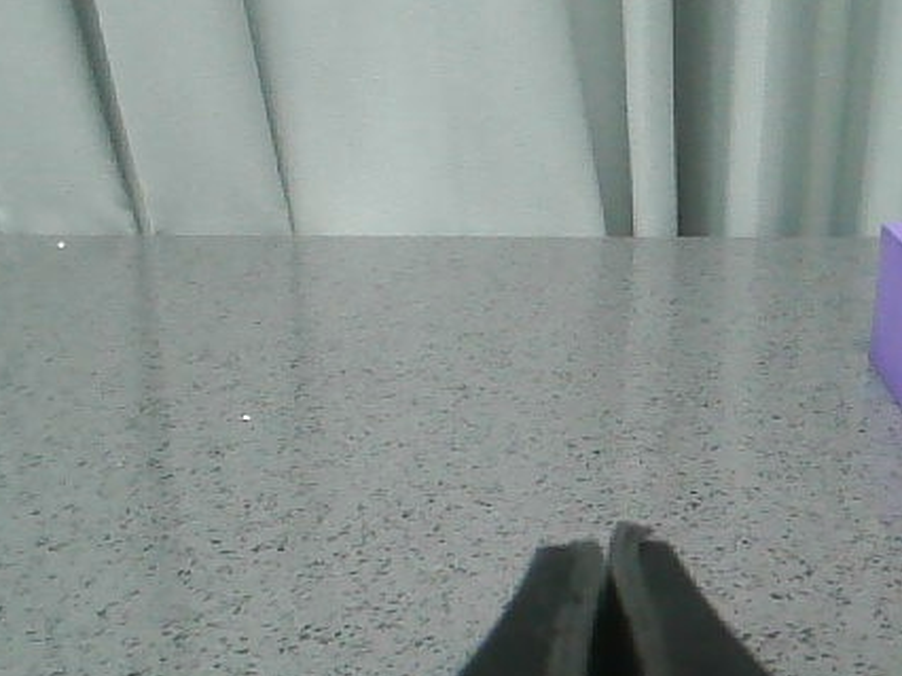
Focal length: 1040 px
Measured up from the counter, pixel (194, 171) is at 4.1 cm.
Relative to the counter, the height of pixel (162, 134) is 6.3 cm.
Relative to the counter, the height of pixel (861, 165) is 3.7 cm.
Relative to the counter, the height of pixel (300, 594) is 0.0 cm.
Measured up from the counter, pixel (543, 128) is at 6.5 cm.
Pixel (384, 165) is 4.2 cm above the counter.
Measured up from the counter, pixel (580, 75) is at 9.4 cm.
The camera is 16.2 cm above the counter.
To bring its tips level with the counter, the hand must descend 8.8 cm.
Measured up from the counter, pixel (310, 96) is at 8.3 cm.
